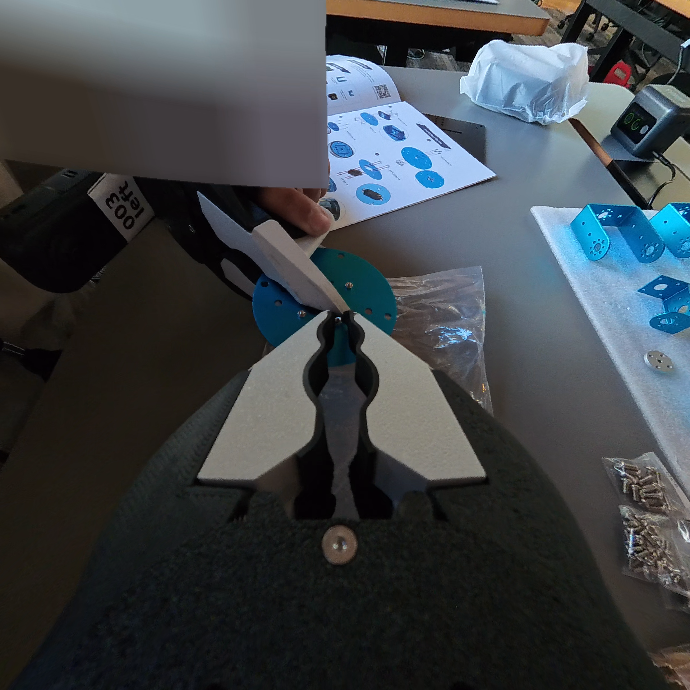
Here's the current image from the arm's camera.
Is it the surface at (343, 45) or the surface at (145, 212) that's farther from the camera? The surface at (343, 45).
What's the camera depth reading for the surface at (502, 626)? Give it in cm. 4.1 cm.
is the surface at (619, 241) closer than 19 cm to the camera Nope.
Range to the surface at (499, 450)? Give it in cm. 7.0 cm.
